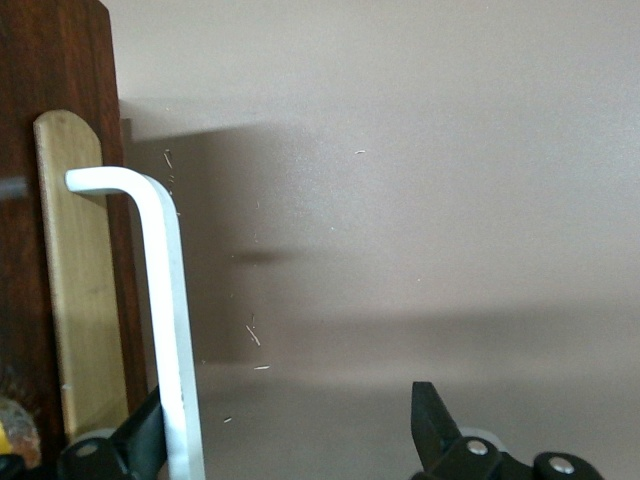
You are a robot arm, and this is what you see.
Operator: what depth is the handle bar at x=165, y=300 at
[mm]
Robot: 124 mm
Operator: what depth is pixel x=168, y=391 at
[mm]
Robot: 127 mm
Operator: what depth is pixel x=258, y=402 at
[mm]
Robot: 280 mm
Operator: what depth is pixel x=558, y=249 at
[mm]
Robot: 252 mm
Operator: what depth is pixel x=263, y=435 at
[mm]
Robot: 280 mm
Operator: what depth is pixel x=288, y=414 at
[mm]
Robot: 278 mm
